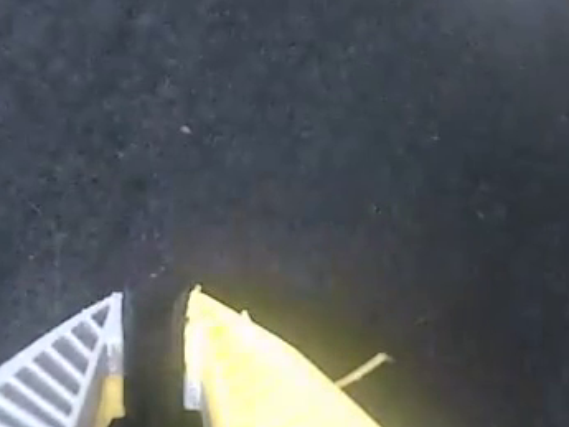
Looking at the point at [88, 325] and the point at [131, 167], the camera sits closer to the point at [88, 325].
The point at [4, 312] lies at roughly 135 mm from the camera.
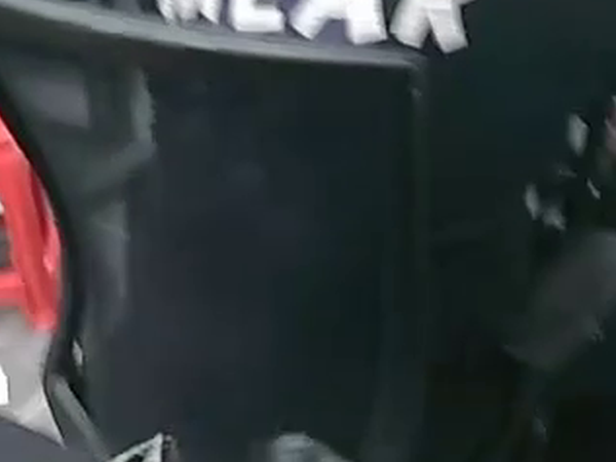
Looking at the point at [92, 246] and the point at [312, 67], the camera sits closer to the point at [312, 67].
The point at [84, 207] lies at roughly 706 mm from the camera.
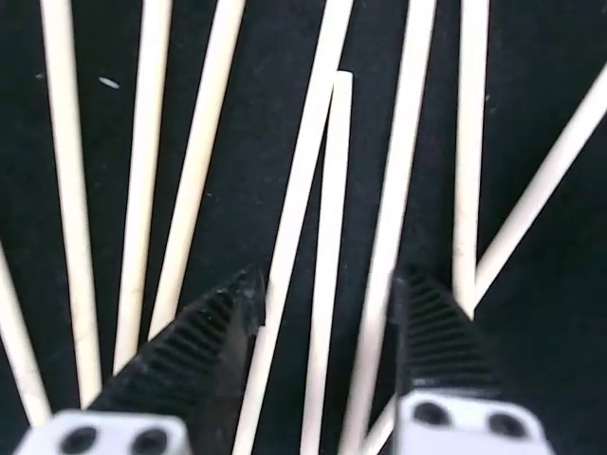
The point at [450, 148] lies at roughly 115 mm from the camera.
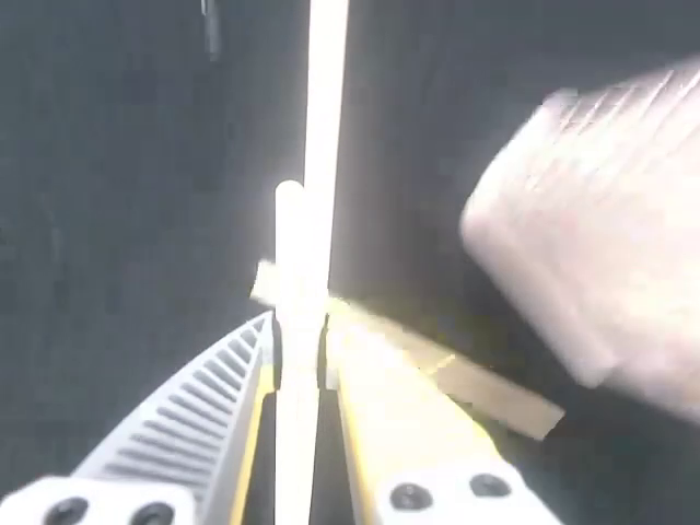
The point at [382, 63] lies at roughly 233 mm from the camera.
